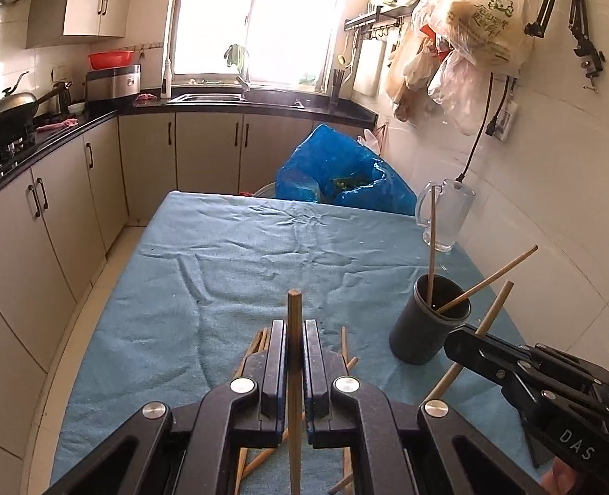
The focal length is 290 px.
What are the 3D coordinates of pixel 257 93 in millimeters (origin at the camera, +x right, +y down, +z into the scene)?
(-261, -888, 1462)

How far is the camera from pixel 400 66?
0.981 meters

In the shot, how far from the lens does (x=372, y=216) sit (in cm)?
67.0

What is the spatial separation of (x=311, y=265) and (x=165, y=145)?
1321mm

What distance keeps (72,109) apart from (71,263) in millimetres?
896

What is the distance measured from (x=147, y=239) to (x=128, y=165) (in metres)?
1.289

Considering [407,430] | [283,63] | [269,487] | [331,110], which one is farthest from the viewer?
[283,63]

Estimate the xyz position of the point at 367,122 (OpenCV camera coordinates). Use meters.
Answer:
(0.346, -0.683, 1.433)

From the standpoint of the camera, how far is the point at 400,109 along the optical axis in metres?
1.045

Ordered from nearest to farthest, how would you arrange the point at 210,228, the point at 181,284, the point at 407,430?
the point at 407,430 → the point at 181,284 → the point at 210,228

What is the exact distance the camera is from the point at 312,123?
4.676 ft

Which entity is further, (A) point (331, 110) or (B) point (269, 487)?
(A) point (331, 110)

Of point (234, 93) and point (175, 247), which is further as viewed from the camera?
point (234, 93)

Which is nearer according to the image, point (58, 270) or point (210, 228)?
point (210, 228)

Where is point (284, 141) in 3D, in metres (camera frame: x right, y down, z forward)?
(-0.105, -0.567, 1.464)

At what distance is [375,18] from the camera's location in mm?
1070

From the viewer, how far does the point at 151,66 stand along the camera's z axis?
1.480 m

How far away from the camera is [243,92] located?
1.507m

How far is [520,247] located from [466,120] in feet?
1.257

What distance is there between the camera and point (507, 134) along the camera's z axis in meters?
0.570

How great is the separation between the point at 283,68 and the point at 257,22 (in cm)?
41.3

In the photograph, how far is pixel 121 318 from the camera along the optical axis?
31.3 centimetres

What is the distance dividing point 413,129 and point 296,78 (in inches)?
45.27
